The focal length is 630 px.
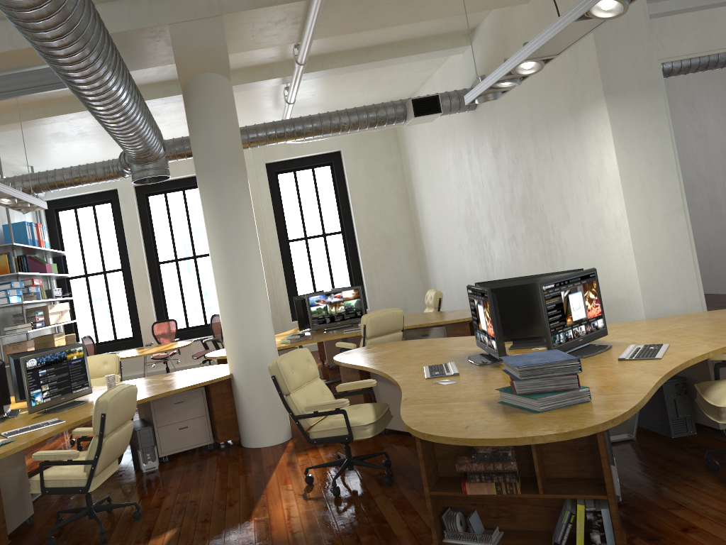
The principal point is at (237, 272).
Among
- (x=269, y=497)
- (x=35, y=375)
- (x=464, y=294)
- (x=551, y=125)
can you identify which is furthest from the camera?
(x=464, y=294)

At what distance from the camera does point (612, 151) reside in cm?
591

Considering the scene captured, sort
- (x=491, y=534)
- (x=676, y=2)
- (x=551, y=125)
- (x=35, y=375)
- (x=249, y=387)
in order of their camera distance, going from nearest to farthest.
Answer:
1. (x=491, y=534)
2. (x=35, y=375)
3. (x=249, y=387)
4. (x=551, y=125)
5. (x=676, y=2)

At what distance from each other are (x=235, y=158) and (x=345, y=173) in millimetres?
7038

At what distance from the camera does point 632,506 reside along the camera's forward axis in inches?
140

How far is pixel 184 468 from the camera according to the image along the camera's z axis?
586cm

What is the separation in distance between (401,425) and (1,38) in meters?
5.14

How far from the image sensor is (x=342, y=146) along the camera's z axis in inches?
505

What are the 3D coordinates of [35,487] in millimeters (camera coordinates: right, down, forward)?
(-1425, 1511, 4428)

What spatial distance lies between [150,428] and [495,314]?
10.9 feet

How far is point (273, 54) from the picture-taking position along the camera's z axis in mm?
8071

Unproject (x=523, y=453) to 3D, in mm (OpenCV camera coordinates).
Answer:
(1487, 937, 3266)

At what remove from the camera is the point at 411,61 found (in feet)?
29.1

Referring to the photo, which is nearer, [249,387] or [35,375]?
[35,375]

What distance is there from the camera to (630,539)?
320 centimetres

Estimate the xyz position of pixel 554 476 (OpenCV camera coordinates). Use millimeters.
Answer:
(1613, 1038, 3202)

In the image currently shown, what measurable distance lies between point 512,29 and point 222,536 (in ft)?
21.5

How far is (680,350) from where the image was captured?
3.95m

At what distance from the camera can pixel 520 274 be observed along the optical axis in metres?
8.28

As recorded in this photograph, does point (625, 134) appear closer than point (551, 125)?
Yes

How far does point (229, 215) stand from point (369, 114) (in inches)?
140

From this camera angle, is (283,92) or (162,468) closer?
(162,468)

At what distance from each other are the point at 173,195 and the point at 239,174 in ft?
44.5
